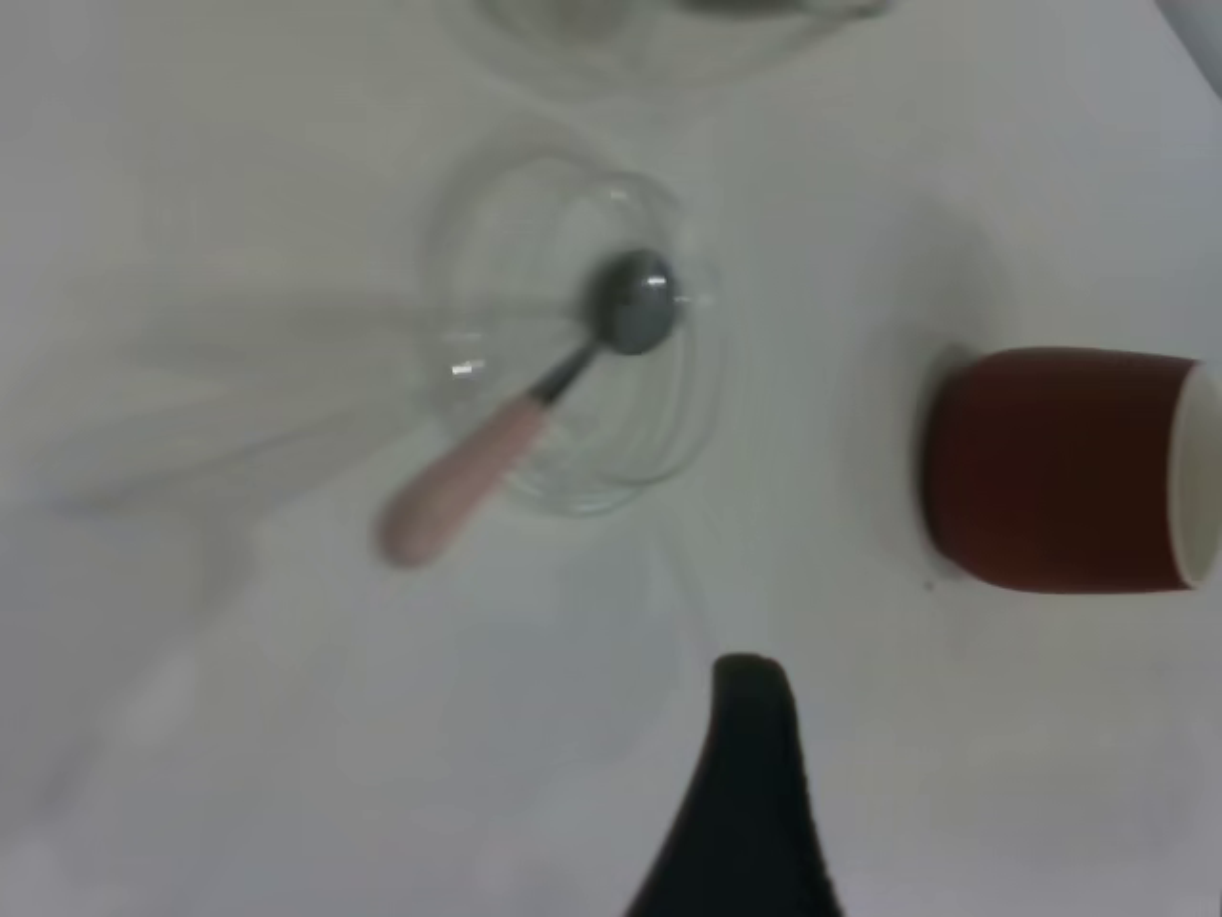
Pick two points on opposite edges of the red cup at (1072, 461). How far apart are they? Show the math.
Actual size ≈ 8.9 cm
Opposite edges: (1072, 348), (1072, 593)
Size in the image = 593 - 348 = 245 px
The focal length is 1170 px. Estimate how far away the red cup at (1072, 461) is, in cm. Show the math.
Depth = focal length × actual size / size in the image = 1170 × 8.9 / 245 = 42.5 cm
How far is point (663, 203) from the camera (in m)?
0.318
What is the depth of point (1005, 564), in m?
0.433
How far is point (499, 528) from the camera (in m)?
0.276
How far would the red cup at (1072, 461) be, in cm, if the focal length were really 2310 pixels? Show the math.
Depth = focal length × actual size / size in the image = 2310 × 8.9 / 245 = 83.9 cm
